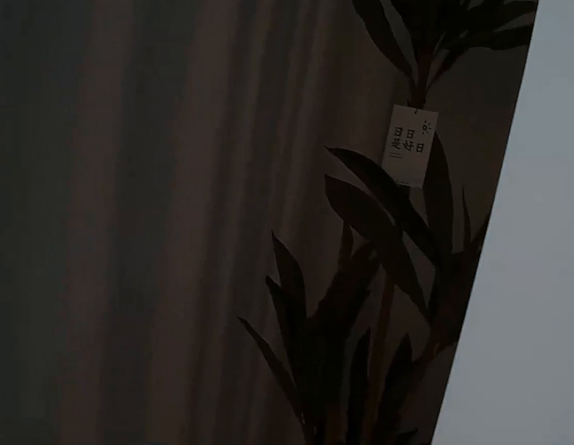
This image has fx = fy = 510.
**Question:** camera-to-spot at column 289, row 180 minus camera-to-spot at column 39, row 144?
**Answer:** The spot at column 289, row 180 is farther by 0.262 metres.

**Question:** What depth would a depth sensor at the camera report for the spot at column 110, row 234?
**Answer:** About 0.896 metres.

**Question:** Depth reading at the spot at column 344, row 246?
**Answer:** The depth is 0.898 metres.

**Question:** Find the depth of the spot at column 120, row 419.
**Answer:** 0.948 metres from the camera.

**Question:** What's the 3D distance the spot at column 110, row 234 to the spot at column 185, row 428?
**Answer:** That's roughly 0.423 metres.

